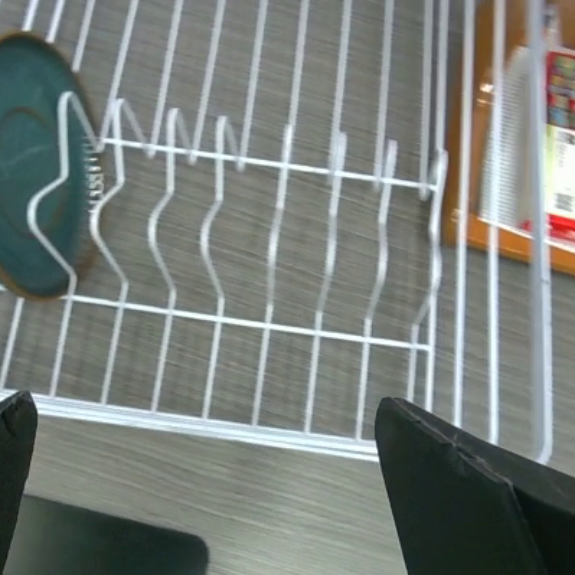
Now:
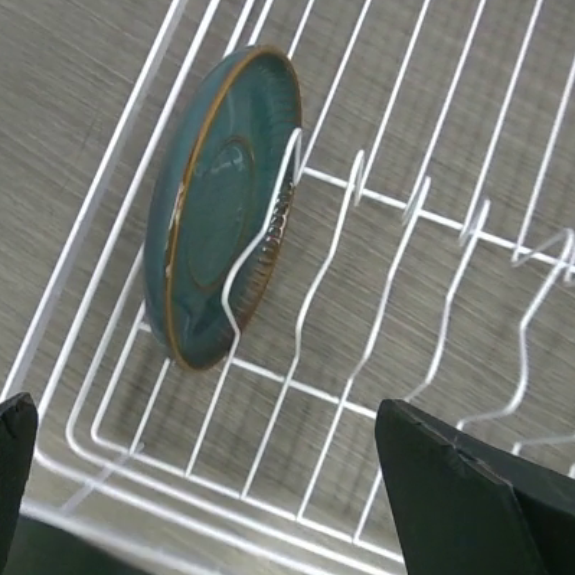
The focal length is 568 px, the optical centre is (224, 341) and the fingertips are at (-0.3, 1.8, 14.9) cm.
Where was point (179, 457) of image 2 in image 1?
[41, 388]
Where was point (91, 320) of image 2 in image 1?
out of view
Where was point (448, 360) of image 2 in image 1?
[265, 270]
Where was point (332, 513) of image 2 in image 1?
[178, 408]
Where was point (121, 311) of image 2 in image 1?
out of view
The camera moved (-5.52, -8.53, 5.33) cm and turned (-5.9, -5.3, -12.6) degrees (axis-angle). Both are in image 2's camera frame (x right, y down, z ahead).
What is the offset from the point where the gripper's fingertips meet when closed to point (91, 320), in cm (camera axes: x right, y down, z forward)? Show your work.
Match in image 1: out of view, so can't triangulate
Estimated depth ≈ 30.9 cm
Right of the camera = (x − centre x) × depth / focal length = (91 − 224) × 30.9 / 568 = -7.2 cm
Down from the camera = (y − centre y) × depth / focal length = (320 − 341) × 30.9 / 568 = -1.1 cm
Offset = (right, down, depth) − fingertips = (-7.2, -1.1, 30.9) − (-0.3, 1.8, 14.9) = (-6.9, -2.9, 16.0) cm
Between the fingers? no
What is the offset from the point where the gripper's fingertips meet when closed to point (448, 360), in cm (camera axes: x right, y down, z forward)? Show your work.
Match in image 1: (265, 270)
Lens distortion: small
Corrected for the turn = (265, 270) rotated by (5.9, 5.3, 12.6) degrees = (341, 226)
Disparity in y = 226 − 360 = -134 px
Pixels from centre = 226 − 341 = -115 px
Depth = (focal length × move down − pixels from centre × move ahead) / disparity = (568 × (-8.53) − (-115) × 5.33) / (-134) = (-4845.04 − (-612.95)) / (-134) = -4232.09 / (-134) = 31.6 cm
Right of the camera = (x − centre x) × depth / focal length = (448 − 224) × 31.6 / 568 = 12.5 cm
Down from the camera = (y − centre y) × depth / focal length = (360 − 341) × 31.6 / 568 = 1.1 cm
Offset = (right, down, depth) − fingertips = (12.5, 1.1, 31.6) − (-0.3, 1.8, 14.9) = (12.8, -0.7, 16.7) cm
Between the fingers? no
